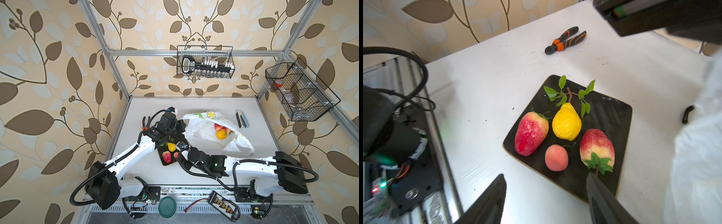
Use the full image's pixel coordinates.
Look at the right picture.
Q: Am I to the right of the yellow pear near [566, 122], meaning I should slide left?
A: no
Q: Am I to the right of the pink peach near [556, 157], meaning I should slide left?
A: no
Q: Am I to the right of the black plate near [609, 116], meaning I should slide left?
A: no
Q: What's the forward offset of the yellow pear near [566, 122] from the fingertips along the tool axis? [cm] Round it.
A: around 11 centimetres
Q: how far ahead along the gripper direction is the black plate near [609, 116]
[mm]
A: around 165 millimetres
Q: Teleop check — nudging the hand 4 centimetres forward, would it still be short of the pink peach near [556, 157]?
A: yes
